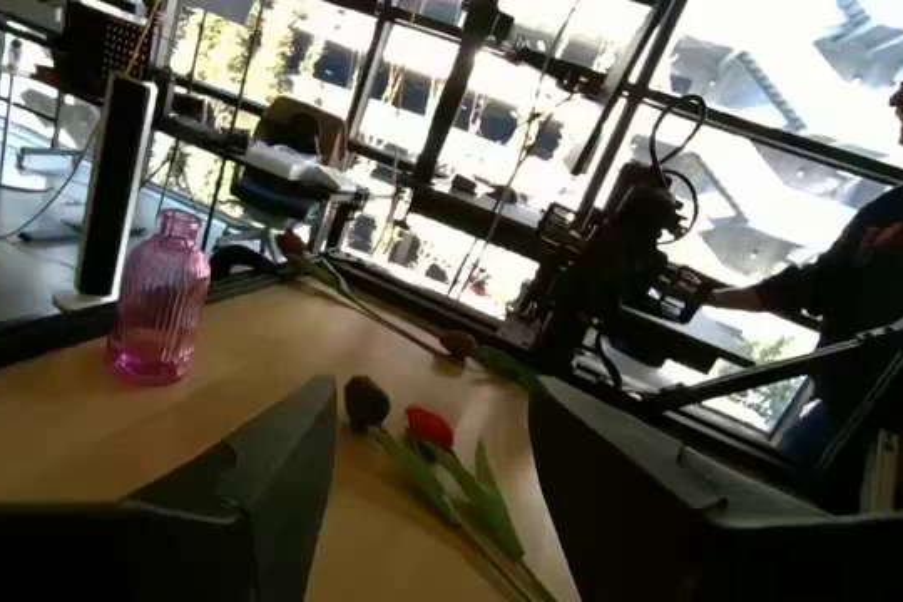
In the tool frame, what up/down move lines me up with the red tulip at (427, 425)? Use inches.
The TCP, moving up or down in gripper coordinates to center on the red tulip at (427, 425), needs to go 7.6 in down.

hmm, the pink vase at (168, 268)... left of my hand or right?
From what I can see, left.

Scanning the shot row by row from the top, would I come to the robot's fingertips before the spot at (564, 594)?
Yes.

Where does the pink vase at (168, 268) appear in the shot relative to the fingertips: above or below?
The pink vase at (168, 268) appears above the fingertips in the shot.

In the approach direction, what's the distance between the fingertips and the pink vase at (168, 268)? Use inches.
Approx. 11.2 in.

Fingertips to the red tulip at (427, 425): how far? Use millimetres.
Around 354 mm, I'd say.

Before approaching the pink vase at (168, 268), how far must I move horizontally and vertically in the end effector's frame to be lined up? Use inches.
Move the gripper 6.7 in to the left and 2.1 in down.

